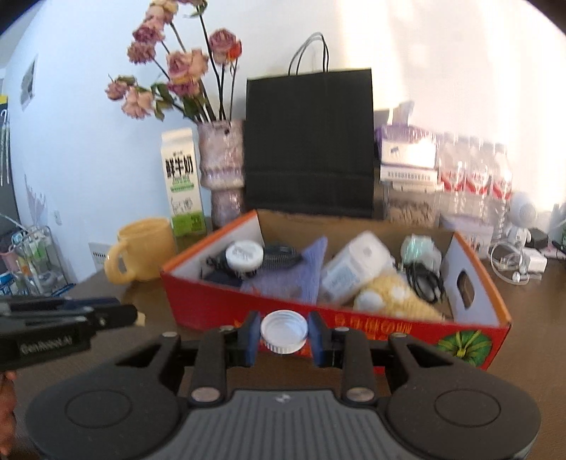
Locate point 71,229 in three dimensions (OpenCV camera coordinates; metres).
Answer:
(-1.150, -0.137, 1.075)

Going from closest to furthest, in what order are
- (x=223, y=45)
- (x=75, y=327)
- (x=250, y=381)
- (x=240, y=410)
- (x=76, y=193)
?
(x=240, y=410), (x=75, y=327), (x=250, y=381), (x=223, y=45), (x=76, y=193)

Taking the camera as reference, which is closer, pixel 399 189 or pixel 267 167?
pixel 399 189

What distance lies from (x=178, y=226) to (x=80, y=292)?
26.7 cm

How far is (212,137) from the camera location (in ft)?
1.62

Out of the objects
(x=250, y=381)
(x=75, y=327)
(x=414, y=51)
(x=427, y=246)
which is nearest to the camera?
(x=75, y=327)

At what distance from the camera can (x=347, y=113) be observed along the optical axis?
403 mm

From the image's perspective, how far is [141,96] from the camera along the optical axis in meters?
0.41

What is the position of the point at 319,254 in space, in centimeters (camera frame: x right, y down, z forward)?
(3.9, -0.1, 28.9)

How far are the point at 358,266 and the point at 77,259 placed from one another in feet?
5.10

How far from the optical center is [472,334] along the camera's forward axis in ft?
0.51

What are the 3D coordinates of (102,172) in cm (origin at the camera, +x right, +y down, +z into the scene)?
(-72.4, -32.9, 82.5)

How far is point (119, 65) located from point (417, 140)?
974 mm

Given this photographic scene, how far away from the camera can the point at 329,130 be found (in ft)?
1.41

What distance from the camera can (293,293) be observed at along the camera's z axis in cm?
27.6

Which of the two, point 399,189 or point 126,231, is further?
point 399,189

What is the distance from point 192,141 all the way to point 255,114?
14.7 cm

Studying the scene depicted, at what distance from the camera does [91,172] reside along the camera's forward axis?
2.789ft

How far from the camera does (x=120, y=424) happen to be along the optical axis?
39 mm

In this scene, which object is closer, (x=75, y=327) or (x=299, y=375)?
(x=75, y=327)

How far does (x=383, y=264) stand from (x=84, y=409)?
0.26 meters

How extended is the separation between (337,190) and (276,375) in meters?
0.36

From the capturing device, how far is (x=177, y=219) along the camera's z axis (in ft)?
1.78
